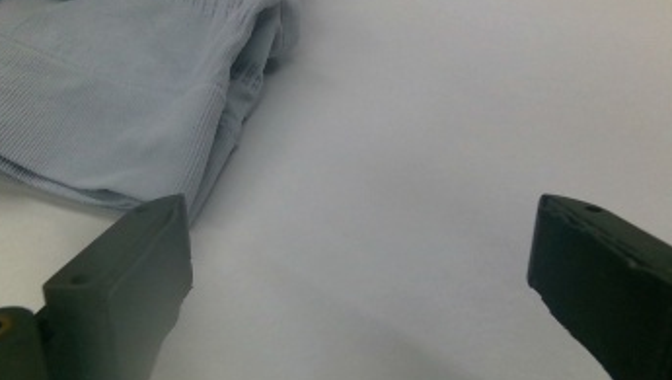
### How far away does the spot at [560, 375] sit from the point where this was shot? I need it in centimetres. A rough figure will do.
about 14 centimetres

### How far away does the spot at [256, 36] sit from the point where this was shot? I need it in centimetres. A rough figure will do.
about 22 centimetres

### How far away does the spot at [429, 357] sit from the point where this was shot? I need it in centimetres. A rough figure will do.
about 14 centimetres

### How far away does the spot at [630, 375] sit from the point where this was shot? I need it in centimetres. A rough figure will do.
about 7 centimetres

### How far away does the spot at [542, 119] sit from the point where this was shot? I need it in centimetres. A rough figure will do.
about 21 centimetres

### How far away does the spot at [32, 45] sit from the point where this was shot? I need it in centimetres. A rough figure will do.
about 20 centimetres

